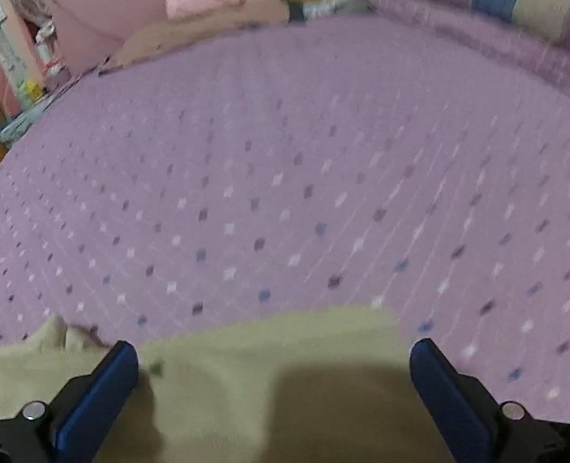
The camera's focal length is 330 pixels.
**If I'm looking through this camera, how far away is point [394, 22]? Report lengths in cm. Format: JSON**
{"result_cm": 78.2}

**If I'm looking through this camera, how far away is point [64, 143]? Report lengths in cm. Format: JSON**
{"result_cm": 56.5}

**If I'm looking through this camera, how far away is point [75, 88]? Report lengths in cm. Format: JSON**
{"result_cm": 94.2}

